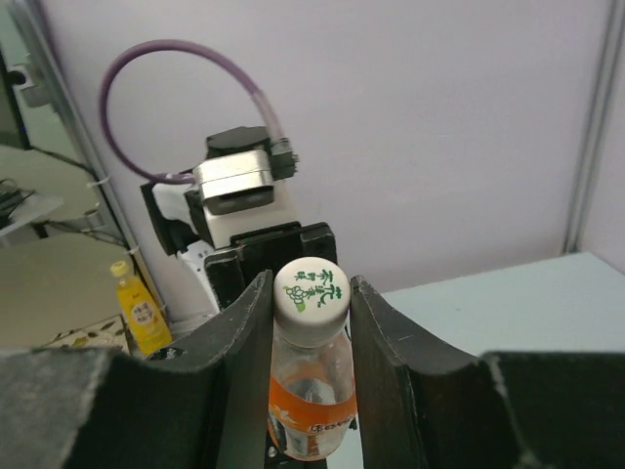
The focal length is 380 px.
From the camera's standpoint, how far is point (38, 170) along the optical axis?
70.5cm

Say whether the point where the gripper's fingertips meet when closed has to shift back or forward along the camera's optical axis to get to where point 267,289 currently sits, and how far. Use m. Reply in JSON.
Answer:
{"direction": "back", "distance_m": 0.026}

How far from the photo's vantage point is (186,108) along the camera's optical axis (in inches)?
27.80

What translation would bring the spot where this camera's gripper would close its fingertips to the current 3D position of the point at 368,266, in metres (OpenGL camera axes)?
(0.127, -0.055, -0.782)

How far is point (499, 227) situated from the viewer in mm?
923

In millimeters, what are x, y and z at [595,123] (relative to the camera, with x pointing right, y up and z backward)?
(589, 240, -799)

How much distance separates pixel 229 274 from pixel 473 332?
64.1cm

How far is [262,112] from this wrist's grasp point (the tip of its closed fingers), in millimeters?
140

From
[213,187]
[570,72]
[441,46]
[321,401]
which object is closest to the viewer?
[321,401]

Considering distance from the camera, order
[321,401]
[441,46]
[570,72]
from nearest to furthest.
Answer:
[321,401]
[441,46]
[570,72]

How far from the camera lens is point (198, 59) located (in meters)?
0.670

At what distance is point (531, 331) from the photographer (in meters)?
0.724

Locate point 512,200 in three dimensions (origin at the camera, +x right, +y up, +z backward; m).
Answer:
(0.459, 0.085, -0.892)

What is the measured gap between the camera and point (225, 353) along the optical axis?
0.074 m

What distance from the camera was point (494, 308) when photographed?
795 mm

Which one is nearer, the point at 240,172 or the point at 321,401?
the point at 321,401

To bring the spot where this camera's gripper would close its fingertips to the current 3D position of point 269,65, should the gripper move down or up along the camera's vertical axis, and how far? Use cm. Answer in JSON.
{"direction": "up", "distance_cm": 33.0}

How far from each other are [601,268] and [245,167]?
93.2cm

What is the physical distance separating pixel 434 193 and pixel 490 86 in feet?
0.799

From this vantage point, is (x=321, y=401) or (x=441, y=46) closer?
(x=321, y=401)

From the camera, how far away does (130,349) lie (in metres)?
0.835

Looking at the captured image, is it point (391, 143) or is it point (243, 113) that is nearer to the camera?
point (243, 113)

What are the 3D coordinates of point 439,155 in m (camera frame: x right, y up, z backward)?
(0.264, 0.174, -0.819)

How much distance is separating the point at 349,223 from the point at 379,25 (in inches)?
15.68

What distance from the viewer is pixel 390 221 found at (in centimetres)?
88.0

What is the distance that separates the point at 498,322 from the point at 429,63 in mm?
525

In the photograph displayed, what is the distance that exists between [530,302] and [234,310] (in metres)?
0.842
